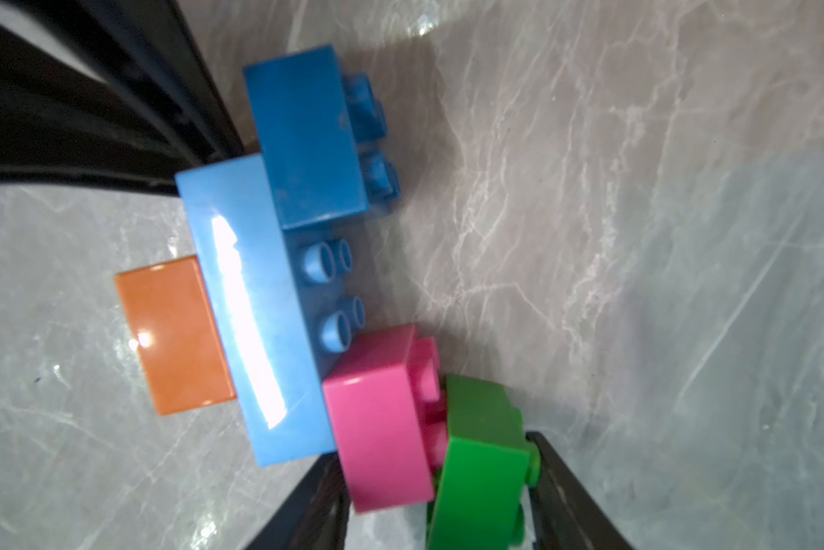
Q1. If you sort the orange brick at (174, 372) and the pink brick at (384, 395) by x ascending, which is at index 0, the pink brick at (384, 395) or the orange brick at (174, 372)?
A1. the orange brick

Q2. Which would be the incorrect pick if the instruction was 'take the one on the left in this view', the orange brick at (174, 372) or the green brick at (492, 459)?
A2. the green brick

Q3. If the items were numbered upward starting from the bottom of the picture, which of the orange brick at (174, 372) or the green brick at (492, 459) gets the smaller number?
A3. the green brick

